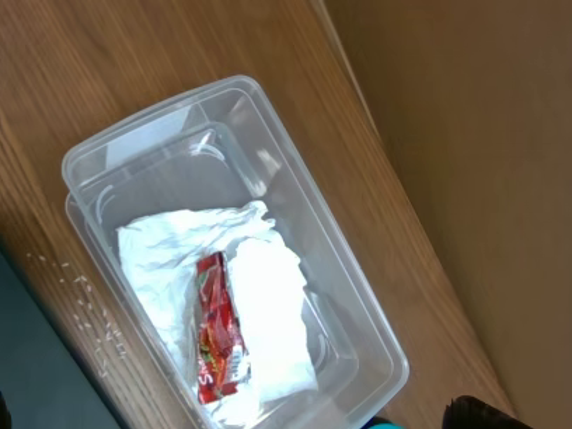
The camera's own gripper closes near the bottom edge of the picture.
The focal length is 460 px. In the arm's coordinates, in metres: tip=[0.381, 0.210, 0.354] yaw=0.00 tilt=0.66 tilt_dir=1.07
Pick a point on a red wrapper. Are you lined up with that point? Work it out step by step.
Red wrapper: pixel (222, 345)
Spot straight below the gripper: (96, 328)
Offset right in the image ≈ 0.107 m
Offset up in the image ≈ -0.013 m
Image right, in the arm's axes = (cos(yaw), sin(yaw)) = (cos(0.00), sin(0.00)) = (1.000, 0.000)
Image up, in the arm's axes = (-sin(yaw), cos(yaw)) = (0.000, 1.000)
Move = offset right × image right + offset up × image up = 0.107 × (1.000, 0.000) + (-0.013) × (0.000, 1.000) = (0.107, -0.013) m
Target = tip + move = (0.381, 0.210) + (0.107, -0.013) = (0.488, 0.197) m
Length of the move = √(0.107² + (-0.013)²) = 0.108 m
Lined up (within 0.02 m)? 0.108 ≥ 0.02, so no
